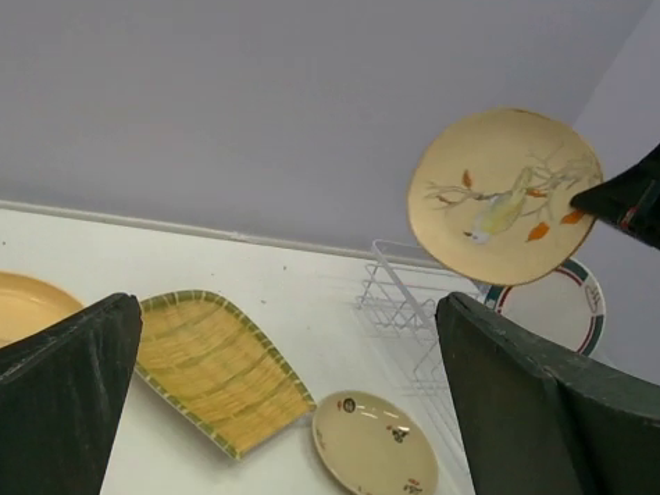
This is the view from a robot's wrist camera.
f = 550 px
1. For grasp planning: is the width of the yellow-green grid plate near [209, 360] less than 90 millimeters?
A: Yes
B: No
B
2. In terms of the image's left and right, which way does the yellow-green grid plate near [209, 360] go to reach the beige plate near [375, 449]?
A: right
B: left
A
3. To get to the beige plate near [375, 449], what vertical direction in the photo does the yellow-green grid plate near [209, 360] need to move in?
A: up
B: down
B
